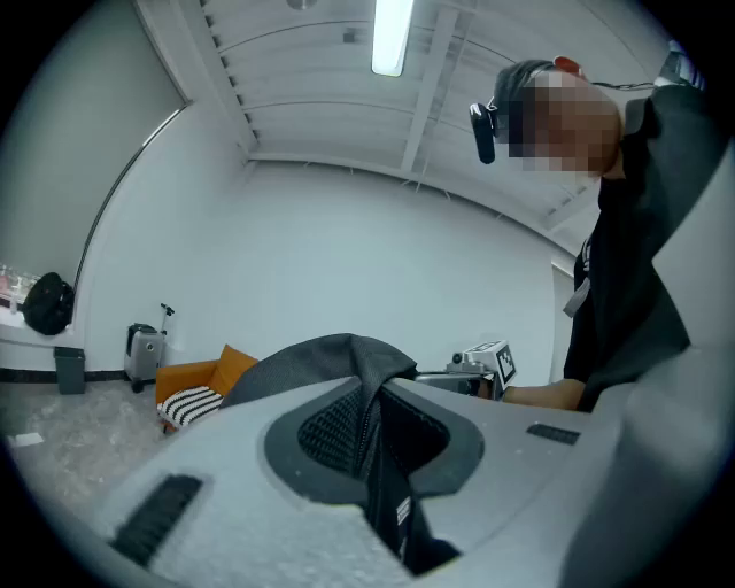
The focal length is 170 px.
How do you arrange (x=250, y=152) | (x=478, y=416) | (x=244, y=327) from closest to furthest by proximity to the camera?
(x=478, y=416) < (x=244, y=327) < (x=250, y=152)

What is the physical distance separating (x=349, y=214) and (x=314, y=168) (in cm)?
82.1

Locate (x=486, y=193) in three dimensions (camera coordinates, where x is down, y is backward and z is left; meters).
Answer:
(-1.073, -1.482, -1.247)

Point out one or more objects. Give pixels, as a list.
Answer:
- small suitcase (144, 350)

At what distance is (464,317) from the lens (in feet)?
4.501

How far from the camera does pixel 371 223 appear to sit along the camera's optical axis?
5.037 feet

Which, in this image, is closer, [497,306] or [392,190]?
[497,306]

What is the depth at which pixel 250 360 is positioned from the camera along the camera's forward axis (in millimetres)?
1152

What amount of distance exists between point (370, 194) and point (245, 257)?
1362mm

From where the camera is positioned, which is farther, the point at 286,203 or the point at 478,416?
the point at 286,203

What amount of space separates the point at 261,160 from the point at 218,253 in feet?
4.391

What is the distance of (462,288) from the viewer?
1.429 m

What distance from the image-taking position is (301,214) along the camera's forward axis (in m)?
1.537

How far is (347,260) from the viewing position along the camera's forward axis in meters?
1.447

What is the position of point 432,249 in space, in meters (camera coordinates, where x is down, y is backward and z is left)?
(-0.407, -1.499, -0.578)

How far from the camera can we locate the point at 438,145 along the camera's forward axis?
1246 millimetres

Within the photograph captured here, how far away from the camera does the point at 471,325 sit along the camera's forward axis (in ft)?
4.458

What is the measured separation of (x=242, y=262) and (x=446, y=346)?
1941mm
